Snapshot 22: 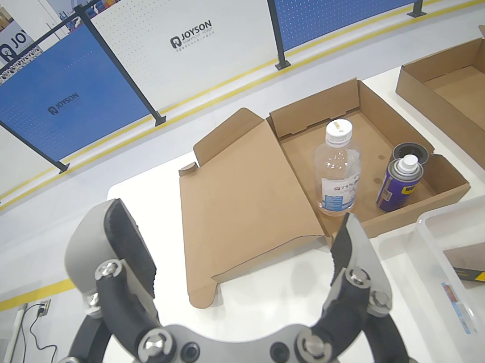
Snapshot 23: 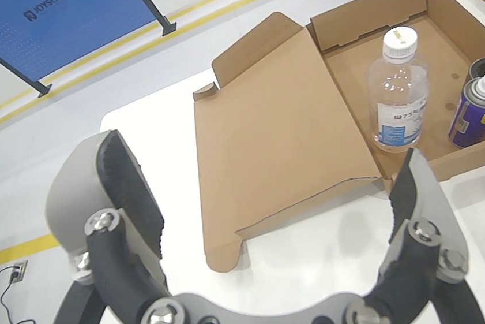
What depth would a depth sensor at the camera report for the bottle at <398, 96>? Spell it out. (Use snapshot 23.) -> twenty-nine centimetres
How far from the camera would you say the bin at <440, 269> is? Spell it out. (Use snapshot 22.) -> twenty-three centimetres
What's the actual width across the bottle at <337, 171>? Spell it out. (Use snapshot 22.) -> six centimetres
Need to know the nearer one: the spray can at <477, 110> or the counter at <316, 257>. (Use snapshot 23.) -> the spray can
